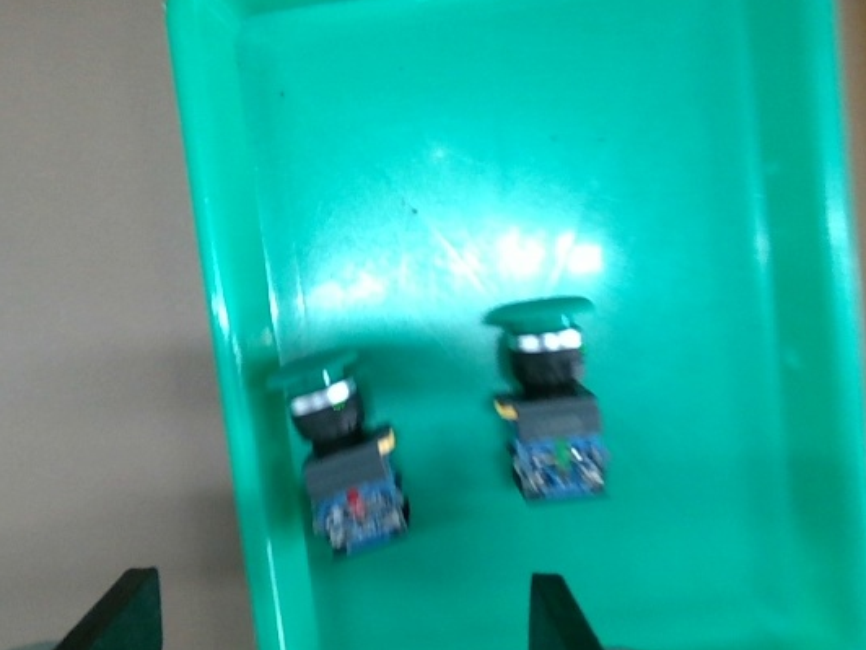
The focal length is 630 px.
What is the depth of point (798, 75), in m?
0.245
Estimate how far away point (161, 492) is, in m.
0.277
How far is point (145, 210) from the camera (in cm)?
27.0
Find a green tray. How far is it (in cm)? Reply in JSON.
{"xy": [427, 145], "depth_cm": 26.5}
